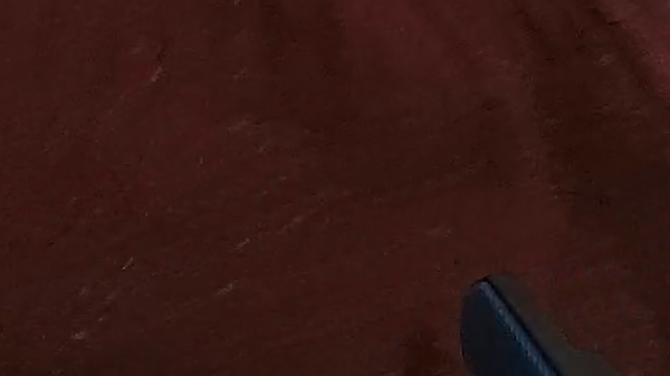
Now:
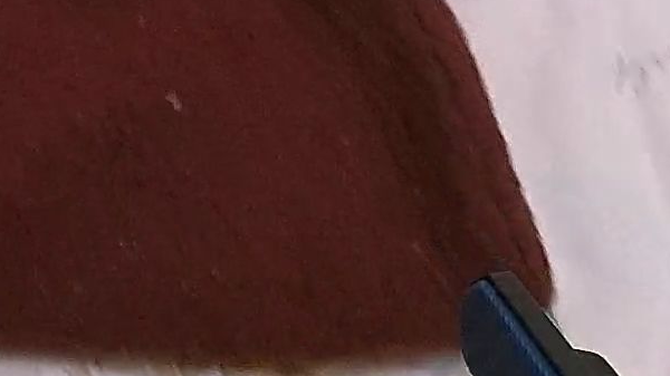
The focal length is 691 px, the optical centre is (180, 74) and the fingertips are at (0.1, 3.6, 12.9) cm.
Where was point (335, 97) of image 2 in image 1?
[620, 312]
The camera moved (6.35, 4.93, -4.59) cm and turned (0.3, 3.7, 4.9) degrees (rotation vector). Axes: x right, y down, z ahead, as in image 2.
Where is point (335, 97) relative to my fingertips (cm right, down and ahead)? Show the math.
Match in image 1: (620, 312)
Lens distortion: too large to triangulate
Estimated depth ≈ 20.1 cm
Right of the camera = (x − centre x) × depth ÷ focal length = (335 − 180) × 20.1 ÷ 691 = 4.5 cm
Down from the camera = (y − centre y) × depth ÷ focal length = (97 − 74) × 20.1 ÷ 691 = 0.7 cm
From the fingertips = (right, down, depth) − fingertips = (4.5, 0.7, 20.1) − (0.1, 3.6, 12.9) = (4.4, -2.9, 7.2) cm
Between the fingers? no
